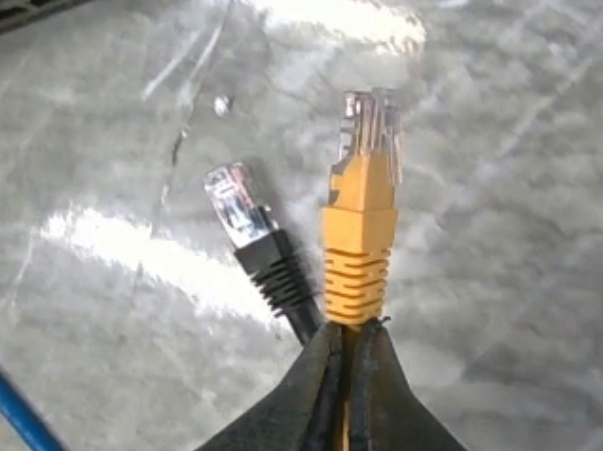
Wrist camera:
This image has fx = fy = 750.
Quick question, how long is the yellow network plug at (357,216)?
approx. 43 millimetres
Teleop here, how wide is the yellow network plug at (357,216) so I can set the jaws?
approx. 13 millimetres
The yellow network plug at (357,216) — depth?
approx. 134 millimetres
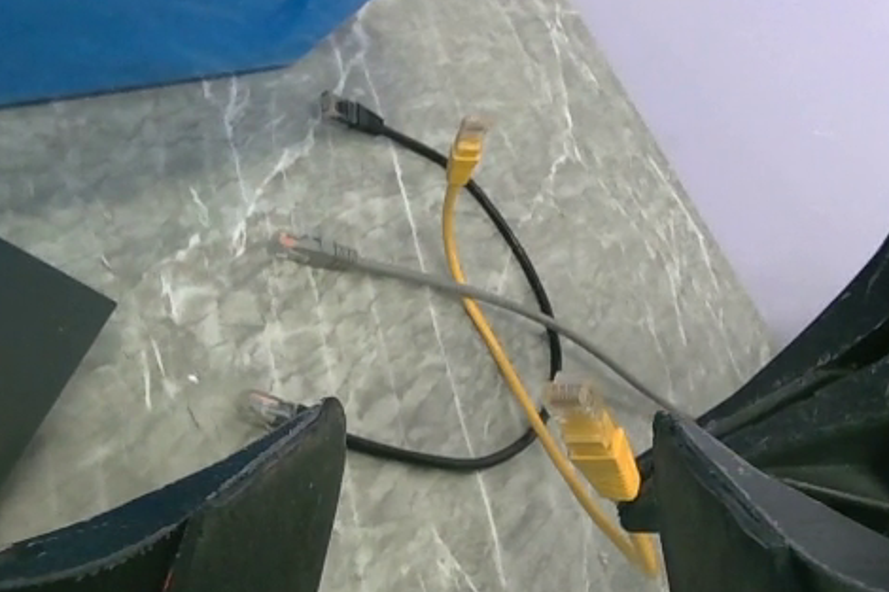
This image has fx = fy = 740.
Teleop here, how wide is the yellow plug at (596,443) so I can set the jaws?
approx. 14 millimetres
The yellow plug at (596,443) — depth?
approx. 178 millimetres
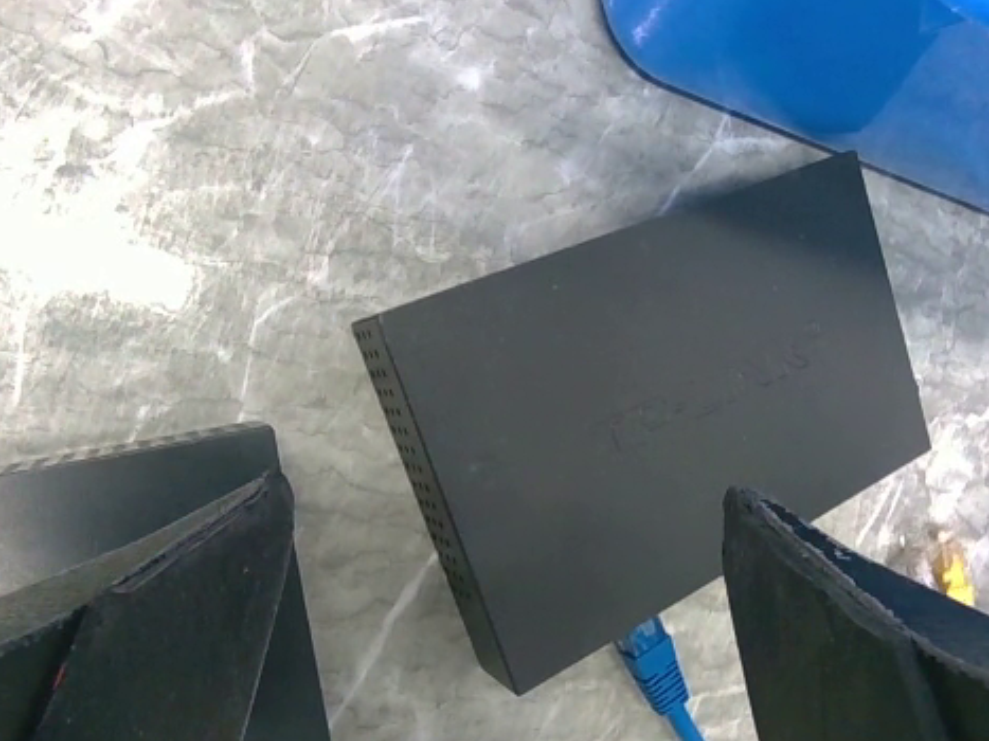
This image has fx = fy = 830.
Teleop here, how wide is the dark vented box at (579,396) so I can set the jaws?
approx. 94 millimetres
The blue bin — depth?
approx. 168 millimetres
